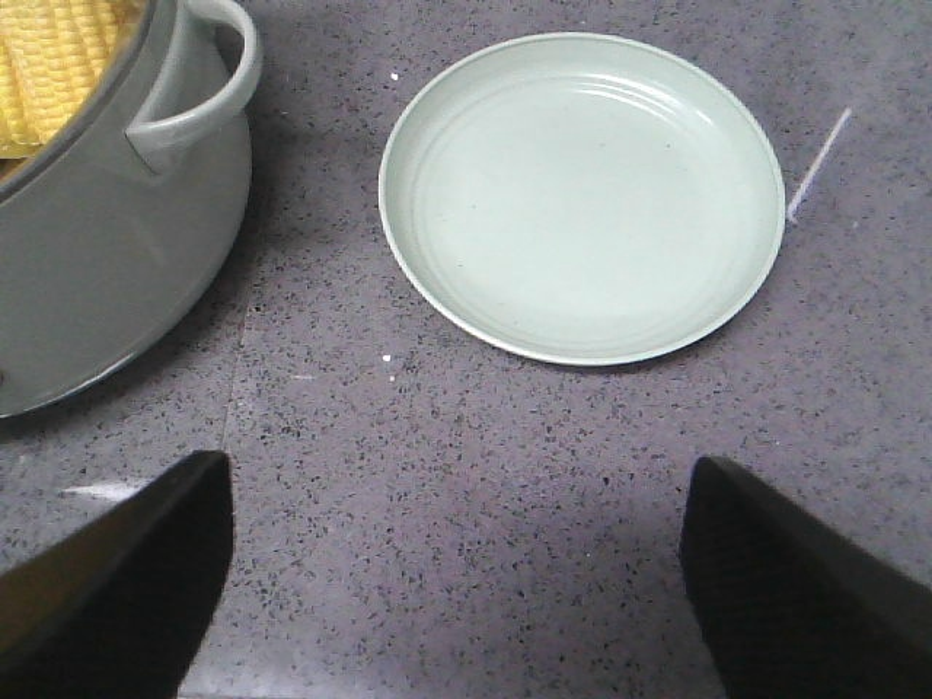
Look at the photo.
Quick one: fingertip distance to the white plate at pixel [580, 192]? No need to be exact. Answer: 28 cm
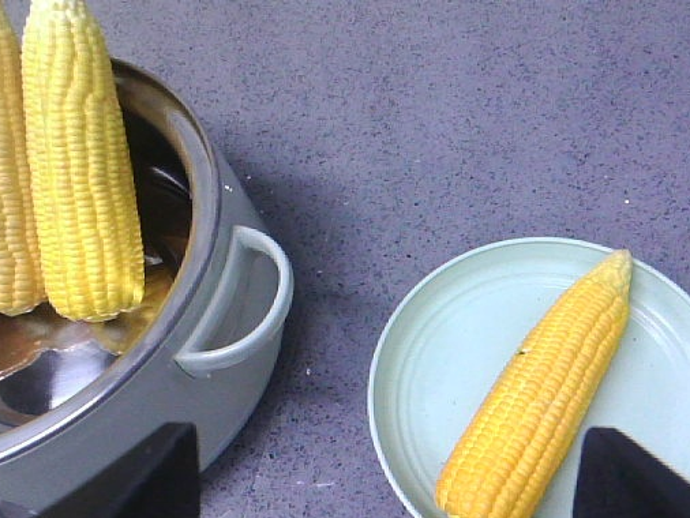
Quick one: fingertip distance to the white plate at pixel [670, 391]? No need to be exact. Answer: 30 cm
